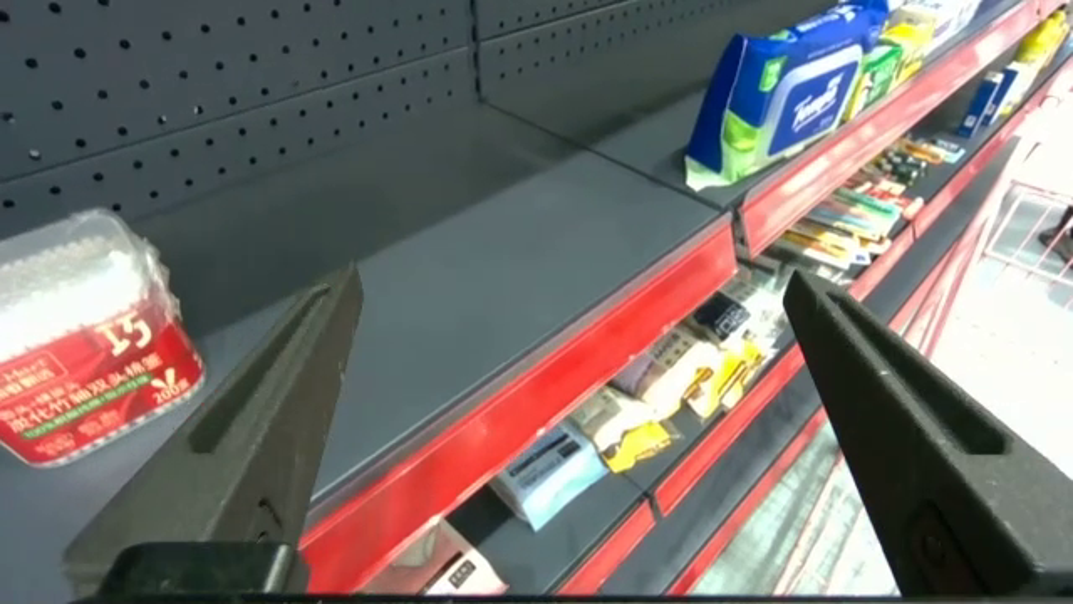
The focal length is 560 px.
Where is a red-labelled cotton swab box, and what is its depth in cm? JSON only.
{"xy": [84, 361], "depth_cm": 25.7}
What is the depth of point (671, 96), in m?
0.58
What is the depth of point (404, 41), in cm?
51.1
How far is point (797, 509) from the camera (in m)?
1.20
